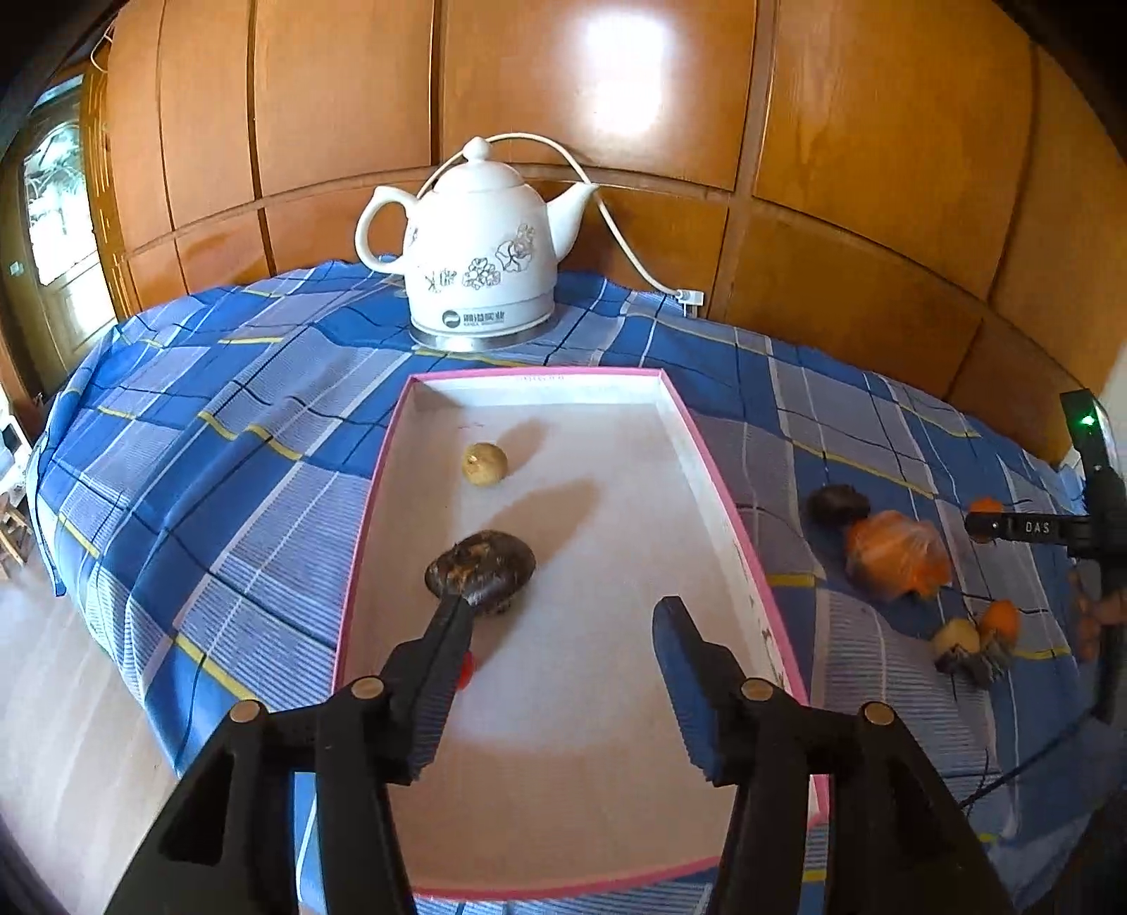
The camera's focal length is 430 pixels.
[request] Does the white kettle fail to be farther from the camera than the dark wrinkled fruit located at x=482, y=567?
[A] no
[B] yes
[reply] [A]
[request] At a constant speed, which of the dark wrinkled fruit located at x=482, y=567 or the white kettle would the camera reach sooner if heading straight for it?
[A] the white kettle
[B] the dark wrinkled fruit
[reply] [B]
